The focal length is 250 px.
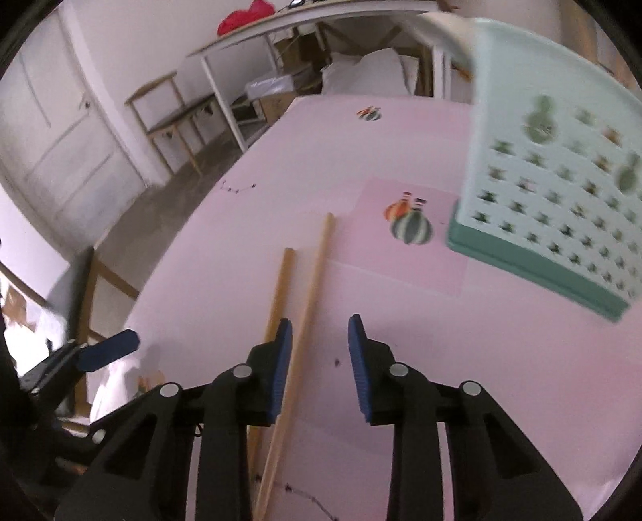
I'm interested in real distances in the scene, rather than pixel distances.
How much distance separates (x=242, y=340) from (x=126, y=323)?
0.146 meters

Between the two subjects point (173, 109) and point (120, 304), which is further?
point (173, 109)

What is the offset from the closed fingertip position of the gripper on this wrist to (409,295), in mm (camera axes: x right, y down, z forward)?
(56, -17, 16)

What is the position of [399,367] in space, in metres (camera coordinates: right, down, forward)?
(0.028, 0.036, 0.078)

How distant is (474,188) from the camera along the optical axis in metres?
0.106

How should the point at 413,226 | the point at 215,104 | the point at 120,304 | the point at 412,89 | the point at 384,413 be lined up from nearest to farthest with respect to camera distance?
the point at 384,413 < the point at 413,226 < the point at 120,304 < the point at 412,89 < the point at 215,104

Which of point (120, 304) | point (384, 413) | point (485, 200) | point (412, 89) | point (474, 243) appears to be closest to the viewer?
point (384, 413)

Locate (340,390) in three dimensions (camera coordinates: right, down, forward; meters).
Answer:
(0.012, 0.070, 0.122)

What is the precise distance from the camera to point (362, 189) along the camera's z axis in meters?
0.209

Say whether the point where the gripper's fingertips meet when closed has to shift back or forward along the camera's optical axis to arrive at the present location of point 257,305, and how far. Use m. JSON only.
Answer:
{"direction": "forward", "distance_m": 0.036}

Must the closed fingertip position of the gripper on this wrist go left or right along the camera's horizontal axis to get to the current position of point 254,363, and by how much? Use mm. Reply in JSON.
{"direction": "left", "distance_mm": 25}

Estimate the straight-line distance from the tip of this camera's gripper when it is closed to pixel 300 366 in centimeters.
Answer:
2.7

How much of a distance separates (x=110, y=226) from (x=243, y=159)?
1.801m

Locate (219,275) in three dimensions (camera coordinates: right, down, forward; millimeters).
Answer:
(-80, 10, 188)

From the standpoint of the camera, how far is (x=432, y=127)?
25.6cm

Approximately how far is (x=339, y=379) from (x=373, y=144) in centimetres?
24.1

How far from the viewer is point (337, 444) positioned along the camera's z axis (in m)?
0.105

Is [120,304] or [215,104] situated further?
[215,104]

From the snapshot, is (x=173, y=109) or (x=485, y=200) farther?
(x=173, y=109)

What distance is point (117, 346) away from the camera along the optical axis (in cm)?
13.6

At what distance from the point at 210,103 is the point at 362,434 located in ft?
5.522

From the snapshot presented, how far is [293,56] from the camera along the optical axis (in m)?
1.276

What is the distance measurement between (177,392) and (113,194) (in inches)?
78.34

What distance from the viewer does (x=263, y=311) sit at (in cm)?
16.1

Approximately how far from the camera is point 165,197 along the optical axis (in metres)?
1.304

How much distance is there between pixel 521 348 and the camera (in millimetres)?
105

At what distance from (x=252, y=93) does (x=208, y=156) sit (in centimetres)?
59.9
